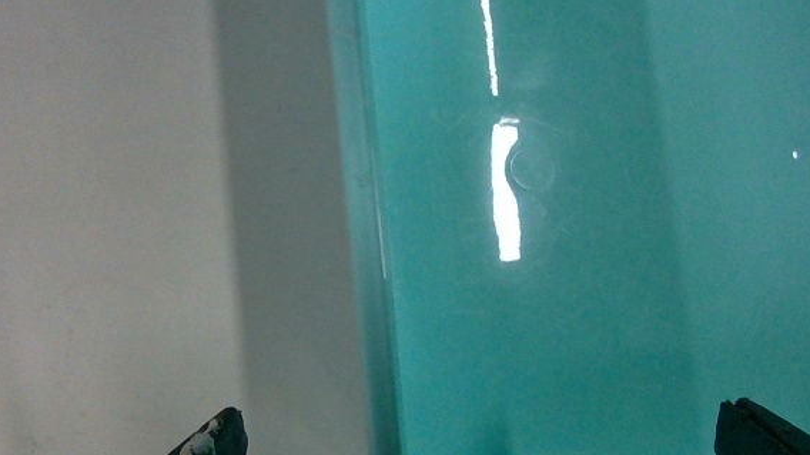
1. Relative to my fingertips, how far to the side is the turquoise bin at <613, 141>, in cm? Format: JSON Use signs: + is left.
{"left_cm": -5.0}
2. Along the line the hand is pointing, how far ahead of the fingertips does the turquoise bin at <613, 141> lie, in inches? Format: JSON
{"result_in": 4.2}
